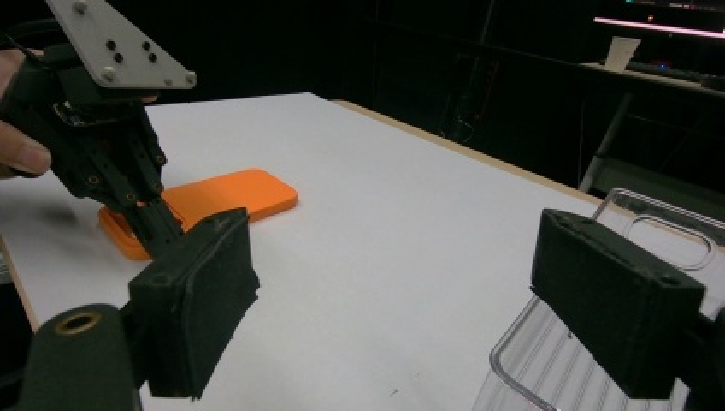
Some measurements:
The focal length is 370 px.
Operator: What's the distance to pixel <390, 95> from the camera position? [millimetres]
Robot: 1749 millimetres
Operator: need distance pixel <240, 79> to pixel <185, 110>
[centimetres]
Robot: 76.5 centimetres
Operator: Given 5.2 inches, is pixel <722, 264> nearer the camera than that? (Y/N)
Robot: N
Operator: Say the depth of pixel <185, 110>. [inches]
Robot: 21.5 inches
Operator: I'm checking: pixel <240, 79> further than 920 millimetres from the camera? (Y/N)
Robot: Y
